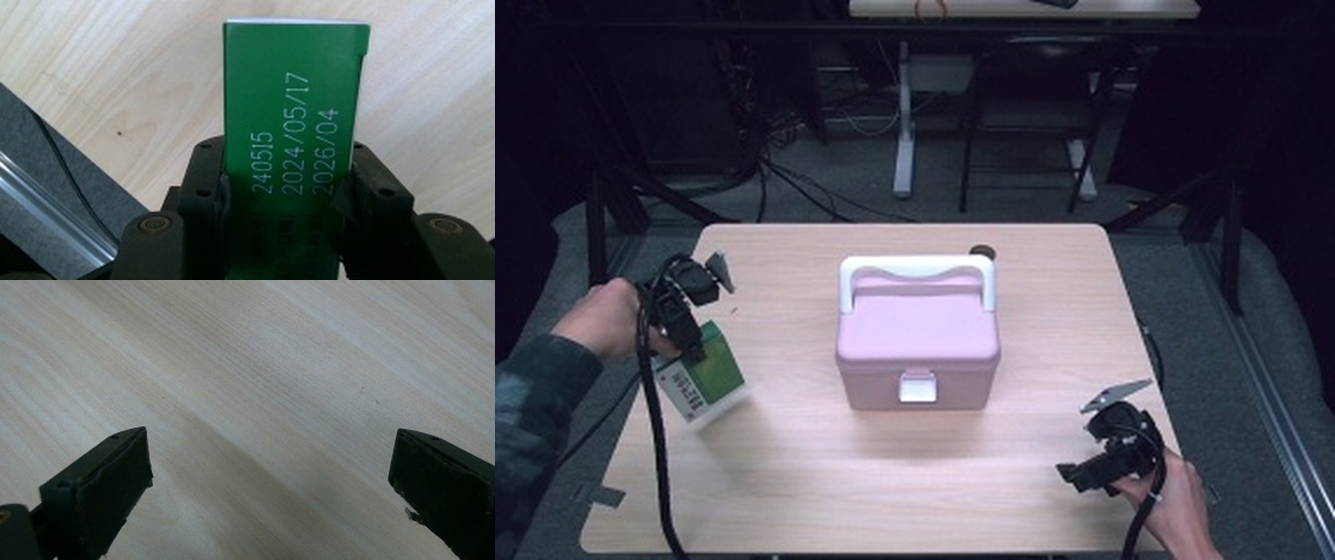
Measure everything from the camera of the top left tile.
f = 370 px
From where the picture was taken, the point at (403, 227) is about 8 cm away.
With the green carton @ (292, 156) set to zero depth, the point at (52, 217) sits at 98 cm.
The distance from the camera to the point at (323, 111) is 8 cm.
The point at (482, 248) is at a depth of 7 cm.
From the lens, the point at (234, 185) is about 9 cm away.
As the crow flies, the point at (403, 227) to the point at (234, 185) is 4 cm.
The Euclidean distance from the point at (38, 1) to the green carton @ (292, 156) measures 24 cm.
